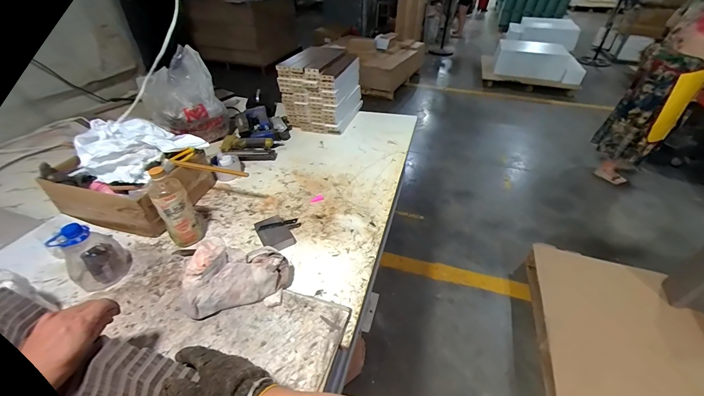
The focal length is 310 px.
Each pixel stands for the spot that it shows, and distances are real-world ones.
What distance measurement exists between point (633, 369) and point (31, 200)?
7.978ft

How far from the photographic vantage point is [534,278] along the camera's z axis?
177.0cm

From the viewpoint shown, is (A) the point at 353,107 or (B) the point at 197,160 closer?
(B) the point at 197,160

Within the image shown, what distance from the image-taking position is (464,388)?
4.348 feet

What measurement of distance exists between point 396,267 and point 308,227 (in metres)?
1.121

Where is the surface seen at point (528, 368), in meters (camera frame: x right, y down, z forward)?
(0.816, 0.788, 1.421)

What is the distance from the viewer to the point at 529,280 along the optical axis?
179.0 cm

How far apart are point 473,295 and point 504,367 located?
41.4 centimetres

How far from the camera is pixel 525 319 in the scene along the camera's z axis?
5.237 ft

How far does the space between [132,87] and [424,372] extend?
7.503ft

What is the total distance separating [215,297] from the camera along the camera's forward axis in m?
0.598

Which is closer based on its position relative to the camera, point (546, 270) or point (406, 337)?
point (406, 337)

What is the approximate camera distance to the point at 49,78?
1405mm

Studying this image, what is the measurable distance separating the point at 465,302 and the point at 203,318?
4.827ft

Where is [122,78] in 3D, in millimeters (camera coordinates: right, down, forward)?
(-1458, -762, 1953)

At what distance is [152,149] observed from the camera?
887 millimetres

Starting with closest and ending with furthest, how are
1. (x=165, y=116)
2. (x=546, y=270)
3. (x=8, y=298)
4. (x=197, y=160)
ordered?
(x=8, y=298)
(x=197, y=160)
(x=165, y=116)
(x=546, y=270)

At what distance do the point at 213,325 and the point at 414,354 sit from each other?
1153 millimetres

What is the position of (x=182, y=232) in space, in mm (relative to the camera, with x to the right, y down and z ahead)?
(-422, 87, 765)

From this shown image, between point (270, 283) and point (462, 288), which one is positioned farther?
point (462, 288)

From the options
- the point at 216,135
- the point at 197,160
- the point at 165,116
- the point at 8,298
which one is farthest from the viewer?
the point at 216,135

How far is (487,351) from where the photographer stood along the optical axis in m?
1.451

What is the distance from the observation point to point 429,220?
2.469m
